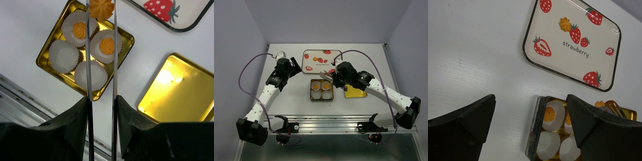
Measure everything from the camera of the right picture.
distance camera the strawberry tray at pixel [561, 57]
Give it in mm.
Roughly 402 mm.
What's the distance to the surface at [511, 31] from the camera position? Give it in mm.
I'd say 347 mm.
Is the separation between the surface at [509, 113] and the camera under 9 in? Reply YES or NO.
NO
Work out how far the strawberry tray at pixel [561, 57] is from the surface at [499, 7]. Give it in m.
approx 0.221 m
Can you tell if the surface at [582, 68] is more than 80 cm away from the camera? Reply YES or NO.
NO
